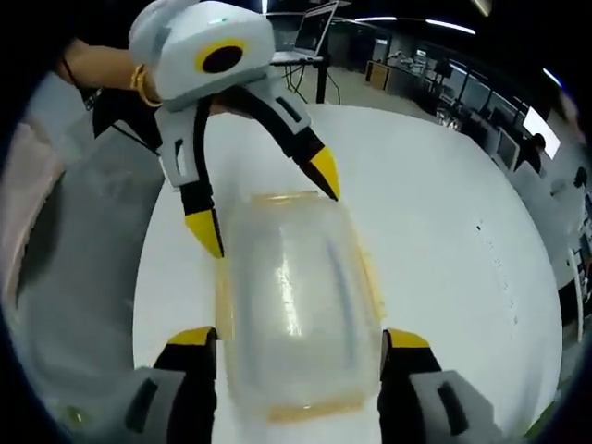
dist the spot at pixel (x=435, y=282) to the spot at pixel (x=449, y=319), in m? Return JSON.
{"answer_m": 0.056}

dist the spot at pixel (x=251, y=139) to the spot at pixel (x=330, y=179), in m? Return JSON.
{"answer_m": 0.283}

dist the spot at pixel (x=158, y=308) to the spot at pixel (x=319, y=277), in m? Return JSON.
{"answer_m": 0.196}

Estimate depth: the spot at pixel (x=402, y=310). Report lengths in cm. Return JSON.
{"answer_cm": 18.9}

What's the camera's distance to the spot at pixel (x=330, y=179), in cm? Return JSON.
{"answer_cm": 15.9}

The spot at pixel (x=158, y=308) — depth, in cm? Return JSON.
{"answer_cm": 17.8}

